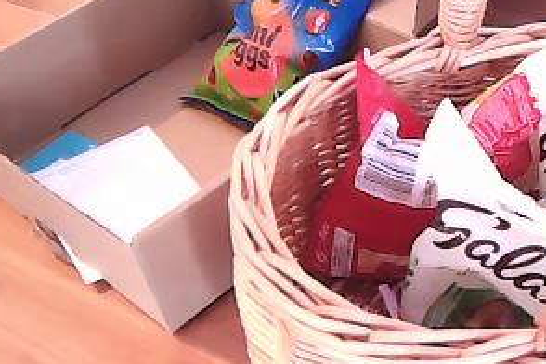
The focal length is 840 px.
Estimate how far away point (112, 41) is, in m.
0.537
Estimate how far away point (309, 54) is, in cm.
48.6
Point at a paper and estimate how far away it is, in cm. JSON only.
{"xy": [123, 182], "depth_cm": 49.1}
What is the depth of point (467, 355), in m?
0.259
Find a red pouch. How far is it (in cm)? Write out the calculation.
Pixel: (370, 218)
Edges: (356, 276), (404, 102)
Apparent size = sqrt((404 - 356)**2 + (276 - 102)**2) = 180 px
Physical size ~ 8.4 cm
Distance from the camera = focal length * physical size / apparent size = 840 * 8.4 / 180 = 39.2 cm
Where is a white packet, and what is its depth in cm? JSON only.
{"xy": [494, 238], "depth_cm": 30.1}
